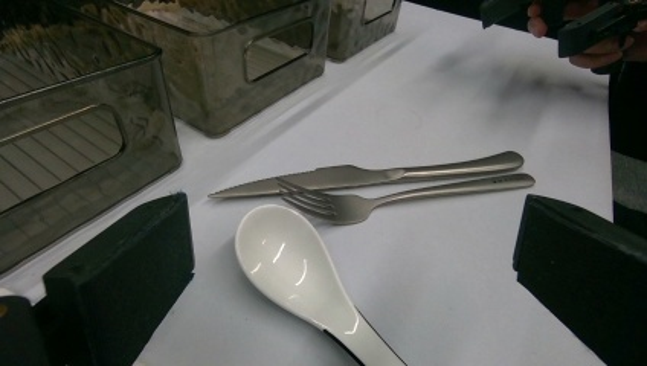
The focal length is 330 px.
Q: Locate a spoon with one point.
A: (290,264)
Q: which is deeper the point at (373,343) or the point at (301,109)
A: The point at (301,109)
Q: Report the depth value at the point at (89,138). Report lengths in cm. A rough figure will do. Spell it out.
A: Sixteen centimetres
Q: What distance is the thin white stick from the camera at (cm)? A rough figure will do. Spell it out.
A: Thin white stick not found
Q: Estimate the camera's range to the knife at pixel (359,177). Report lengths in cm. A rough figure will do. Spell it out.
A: Twenty-three centimetres
